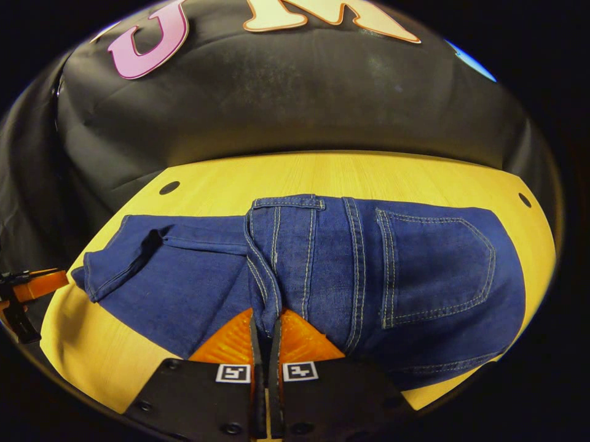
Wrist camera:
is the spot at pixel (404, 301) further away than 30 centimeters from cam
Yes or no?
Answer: no
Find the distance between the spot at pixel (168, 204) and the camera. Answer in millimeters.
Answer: About 274 millimeters.
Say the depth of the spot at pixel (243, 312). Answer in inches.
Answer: Roughly 4.9 inches from the viewpoint.
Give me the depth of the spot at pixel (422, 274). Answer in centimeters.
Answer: Approximately 13.8 centimeters.
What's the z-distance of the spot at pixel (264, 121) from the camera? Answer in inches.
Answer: Approximately 12.7 inches.
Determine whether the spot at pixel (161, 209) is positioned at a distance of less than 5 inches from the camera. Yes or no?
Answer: no
